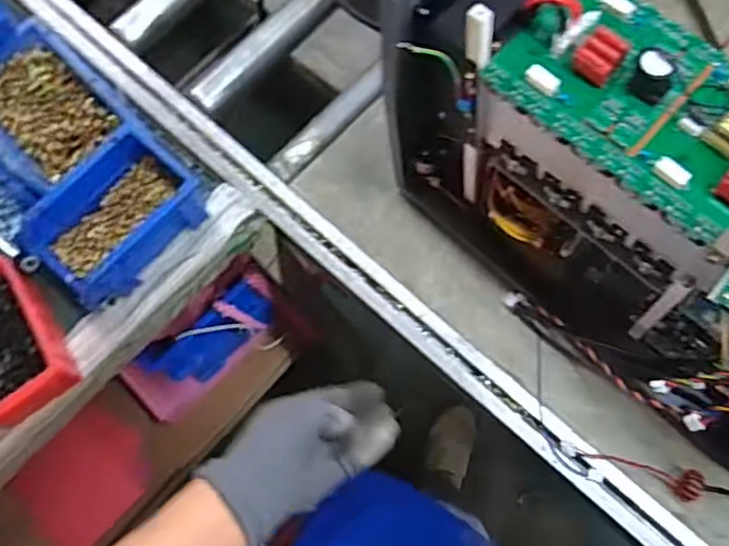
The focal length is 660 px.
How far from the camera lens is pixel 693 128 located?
0.435 metres

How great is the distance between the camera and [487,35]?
44.5 cm

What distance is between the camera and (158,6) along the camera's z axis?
89.7 cm

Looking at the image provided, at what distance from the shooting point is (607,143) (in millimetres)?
444

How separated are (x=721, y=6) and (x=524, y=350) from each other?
0.486 metres

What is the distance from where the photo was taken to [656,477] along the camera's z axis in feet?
1.949

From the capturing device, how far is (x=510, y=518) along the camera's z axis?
1273mm

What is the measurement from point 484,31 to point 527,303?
0.303 meters

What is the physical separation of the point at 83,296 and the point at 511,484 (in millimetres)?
910

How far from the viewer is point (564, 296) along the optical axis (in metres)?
0.685

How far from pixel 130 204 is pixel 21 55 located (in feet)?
0.685

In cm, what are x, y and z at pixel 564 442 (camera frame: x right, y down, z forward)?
(19.7, 16.5, 62.1)

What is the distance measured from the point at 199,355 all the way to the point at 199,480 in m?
0.507

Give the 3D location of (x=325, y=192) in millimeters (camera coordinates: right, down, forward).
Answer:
(-37, -89, 746)

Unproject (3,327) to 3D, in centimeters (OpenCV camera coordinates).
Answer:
(-34.5, 5.4, 69.4)

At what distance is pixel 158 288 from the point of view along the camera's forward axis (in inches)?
27.95

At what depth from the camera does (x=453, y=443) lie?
1.295 m
